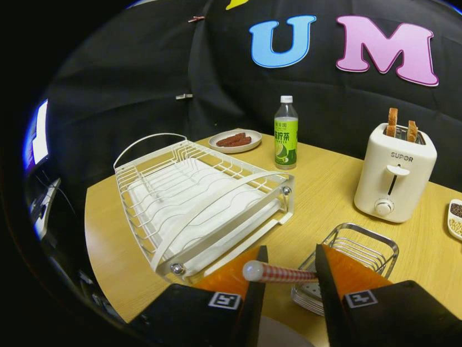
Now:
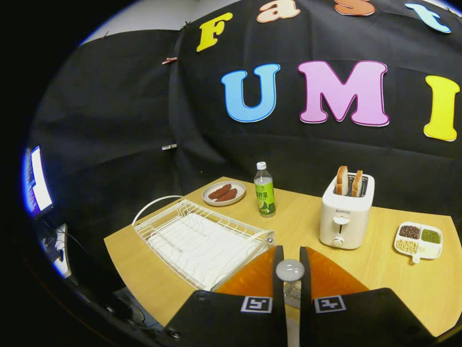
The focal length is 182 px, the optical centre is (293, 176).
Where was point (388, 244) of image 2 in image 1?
[438, 224]
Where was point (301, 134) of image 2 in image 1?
[336, 83]
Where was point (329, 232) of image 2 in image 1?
[373, 192]
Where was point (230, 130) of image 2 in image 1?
[252, 78]
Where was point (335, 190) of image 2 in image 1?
[387, 132]
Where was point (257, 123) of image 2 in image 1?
[285, 69]
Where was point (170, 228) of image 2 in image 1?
[158, 174]
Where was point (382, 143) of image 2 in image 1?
[429, 106]
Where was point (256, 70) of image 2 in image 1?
[290, 20]
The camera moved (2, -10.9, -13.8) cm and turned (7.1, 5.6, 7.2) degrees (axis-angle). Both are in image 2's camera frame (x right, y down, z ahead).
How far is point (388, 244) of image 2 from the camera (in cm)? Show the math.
In image 1: (438, 224)
Lens distortion: too large to triangulate
Estimated depth ≈ 42.9 cm
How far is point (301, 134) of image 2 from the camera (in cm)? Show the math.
In image 1: (336, 83)
Lens distortion: too large to triangulate
Estimated depth ≈ 71.2 cm
